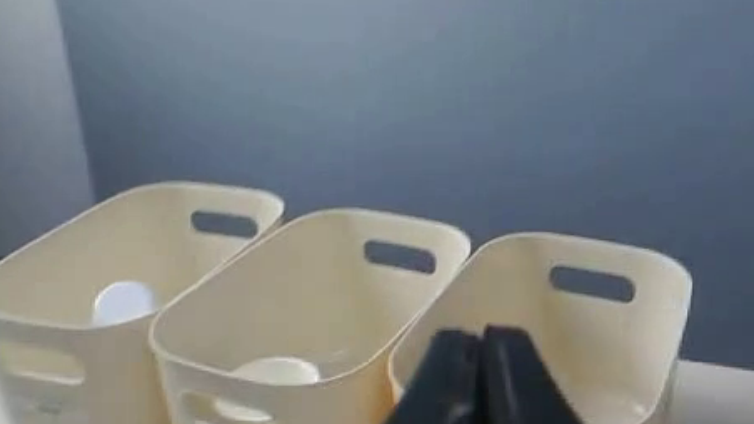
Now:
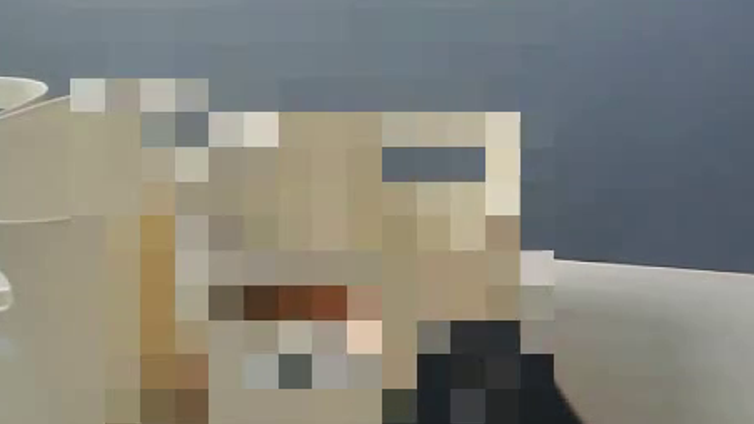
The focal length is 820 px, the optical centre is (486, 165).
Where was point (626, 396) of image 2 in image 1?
out of view
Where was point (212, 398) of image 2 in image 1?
out of view
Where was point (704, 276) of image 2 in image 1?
out of view
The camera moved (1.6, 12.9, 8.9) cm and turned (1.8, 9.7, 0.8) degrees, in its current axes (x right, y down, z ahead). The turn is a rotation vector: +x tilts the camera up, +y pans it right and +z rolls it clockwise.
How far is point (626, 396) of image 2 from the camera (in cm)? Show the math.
Match in image 1: out of view, so can't triangulate
Depth ≈ 51.6 cm
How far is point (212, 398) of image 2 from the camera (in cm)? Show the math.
Match in image 1: out of view, so can't triangulate
Depth ≈ 43.6 cm
